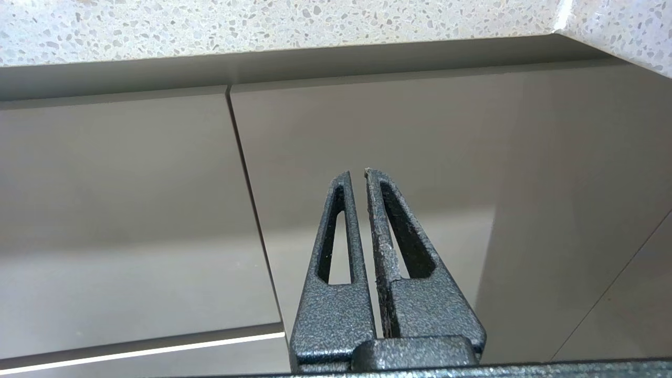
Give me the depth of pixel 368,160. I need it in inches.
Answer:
Pixel 368,160 sits about 11.8 in away.
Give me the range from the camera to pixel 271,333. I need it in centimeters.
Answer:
Estimated at 43.0 cm.
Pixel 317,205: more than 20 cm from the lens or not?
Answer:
yes
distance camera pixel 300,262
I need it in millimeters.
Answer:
About 366 mm from the camera.
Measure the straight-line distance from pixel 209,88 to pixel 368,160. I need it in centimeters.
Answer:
Close to 14.1 cm.
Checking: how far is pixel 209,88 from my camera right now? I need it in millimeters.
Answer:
Around 251 mm.
